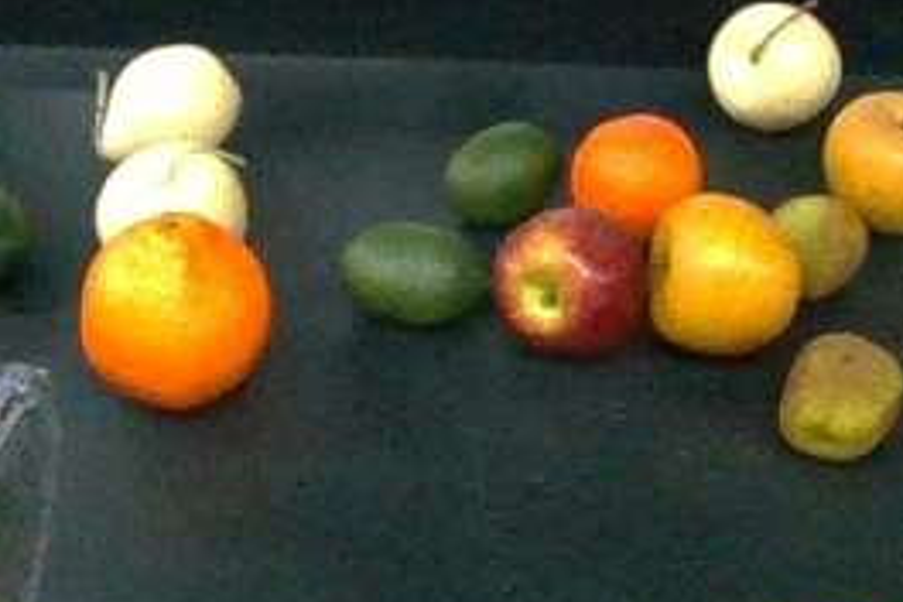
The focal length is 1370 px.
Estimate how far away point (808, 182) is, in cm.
89.3
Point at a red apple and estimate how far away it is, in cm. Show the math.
Pixel: (569, 278)
Endpoints: (494, 280), (644, 280)
Span in pixels = 644 - 494 = 150 px
Actual span ≈ 8.0 cm
Distance from the camera = focal length * actual span / span in pixels = 1370 * 8.0 / 150 = 73.1 cm
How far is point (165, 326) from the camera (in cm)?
66.8
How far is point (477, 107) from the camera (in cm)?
96.8
